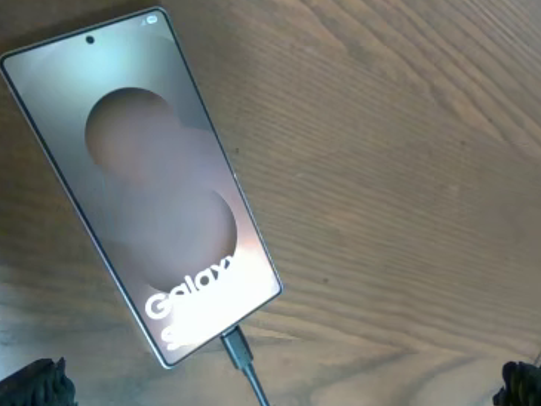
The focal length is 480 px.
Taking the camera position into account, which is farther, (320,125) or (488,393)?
(488,393)

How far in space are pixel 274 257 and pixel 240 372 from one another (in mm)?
70

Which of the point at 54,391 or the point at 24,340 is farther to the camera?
the point at 24,340

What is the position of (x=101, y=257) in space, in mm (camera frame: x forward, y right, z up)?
(230, -79, -26)

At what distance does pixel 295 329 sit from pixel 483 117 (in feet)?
0.762

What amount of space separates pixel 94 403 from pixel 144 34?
0.587 feet

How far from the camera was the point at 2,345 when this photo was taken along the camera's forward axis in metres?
0.214

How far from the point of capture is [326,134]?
0.984 feet

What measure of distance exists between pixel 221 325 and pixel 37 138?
0.416 feet

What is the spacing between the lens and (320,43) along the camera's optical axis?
29.5 cm

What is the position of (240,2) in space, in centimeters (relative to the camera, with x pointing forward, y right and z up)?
(26.6, -1.6, 10.9)

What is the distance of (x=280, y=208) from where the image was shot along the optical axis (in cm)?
28.5

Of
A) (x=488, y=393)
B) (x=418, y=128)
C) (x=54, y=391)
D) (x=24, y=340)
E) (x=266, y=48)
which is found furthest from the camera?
(x=488, y=393)

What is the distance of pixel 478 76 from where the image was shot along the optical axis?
0.376m

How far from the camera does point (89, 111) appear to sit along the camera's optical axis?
0.728 feet

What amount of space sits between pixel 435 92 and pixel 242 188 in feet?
0.569

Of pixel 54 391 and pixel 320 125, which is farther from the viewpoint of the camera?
pixel 320 125

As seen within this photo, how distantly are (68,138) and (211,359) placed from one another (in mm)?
137

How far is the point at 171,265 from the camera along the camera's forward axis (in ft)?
0.799

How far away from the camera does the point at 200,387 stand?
26.4 centimetres

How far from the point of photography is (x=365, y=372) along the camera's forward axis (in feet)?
1.075

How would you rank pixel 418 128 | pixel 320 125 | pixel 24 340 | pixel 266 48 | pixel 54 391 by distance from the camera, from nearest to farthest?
1. pixel 54 391
2. pixel 24 340
3. pixel 266 48
4. pixel 320 125
5. pixel 418 128

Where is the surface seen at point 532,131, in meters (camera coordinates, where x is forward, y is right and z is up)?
(0.420, 0.236, 0.065)
